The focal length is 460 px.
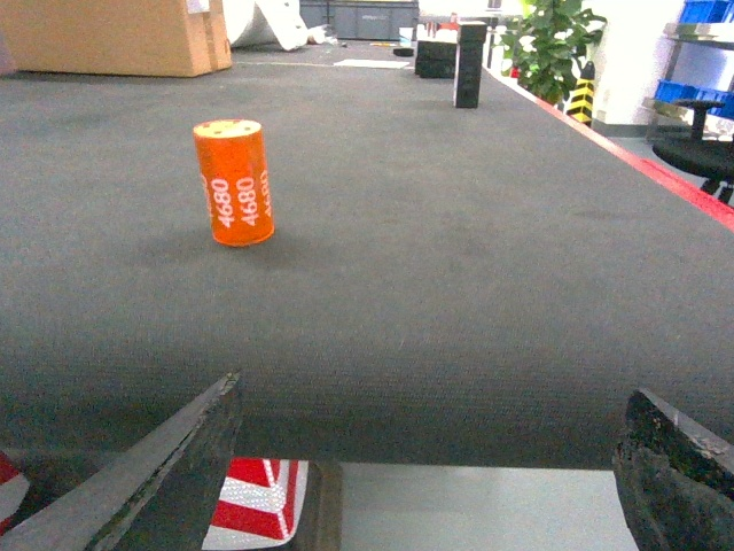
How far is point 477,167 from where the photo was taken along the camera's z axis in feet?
1.70

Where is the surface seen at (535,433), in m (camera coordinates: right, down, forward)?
(0.086, 0.080, 0.249)

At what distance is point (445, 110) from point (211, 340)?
66.2 centimetres

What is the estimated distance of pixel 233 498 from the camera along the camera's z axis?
76.2 cm

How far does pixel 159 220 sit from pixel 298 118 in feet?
1.36

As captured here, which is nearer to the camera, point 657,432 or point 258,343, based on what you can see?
point 657,432

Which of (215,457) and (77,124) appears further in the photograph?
(77,124)

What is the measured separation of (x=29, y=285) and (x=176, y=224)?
10.8 centimetres

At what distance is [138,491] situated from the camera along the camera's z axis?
0.07 m

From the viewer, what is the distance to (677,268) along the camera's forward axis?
1.038 ft

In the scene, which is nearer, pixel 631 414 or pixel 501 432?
pixel 631 414

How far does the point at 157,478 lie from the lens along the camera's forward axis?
0.07 meters

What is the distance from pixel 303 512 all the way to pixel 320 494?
0.11m

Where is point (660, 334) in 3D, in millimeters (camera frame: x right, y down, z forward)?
(161, 27, 260)

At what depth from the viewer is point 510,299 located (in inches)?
11.01

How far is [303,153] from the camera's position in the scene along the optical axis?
0.55 metres

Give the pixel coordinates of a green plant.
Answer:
(556,47)

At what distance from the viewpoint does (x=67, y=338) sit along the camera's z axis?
0.826 ft
